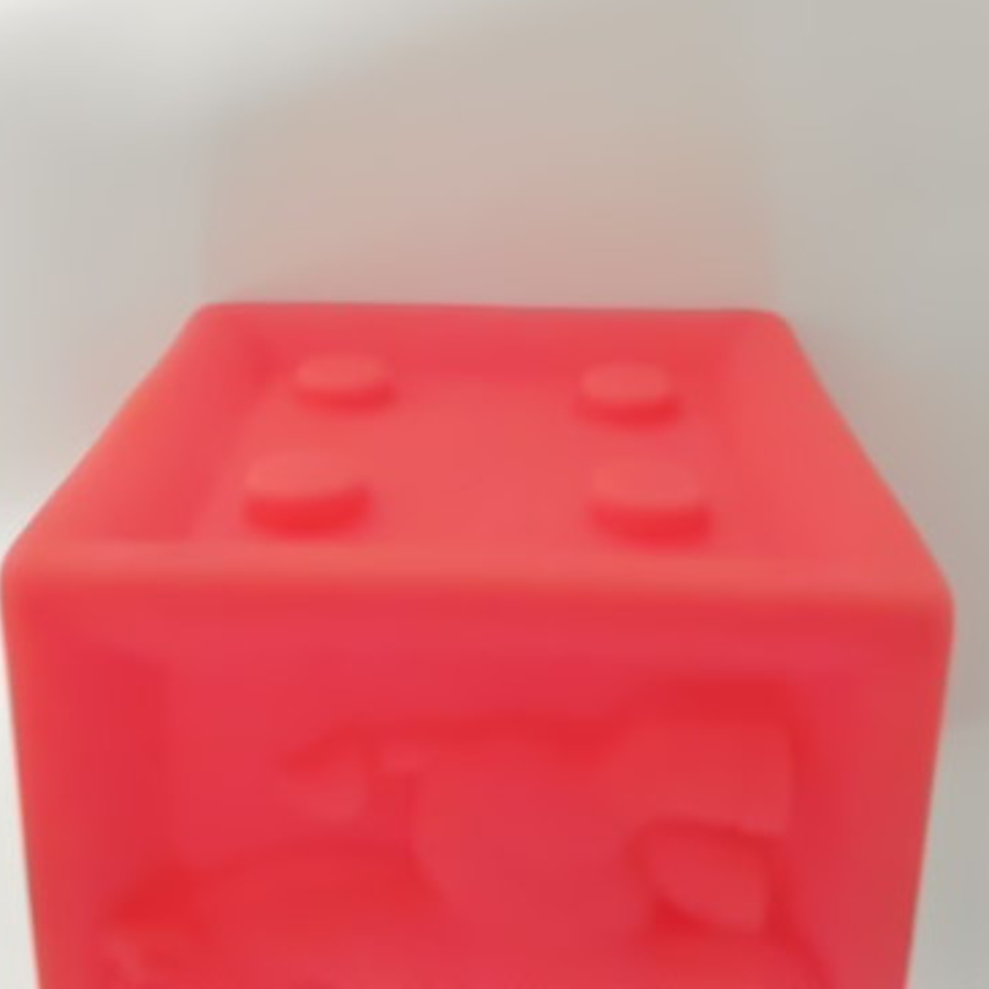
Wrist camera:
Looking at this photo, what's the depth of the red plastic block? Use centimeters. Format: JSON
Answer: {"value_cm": 8.1}
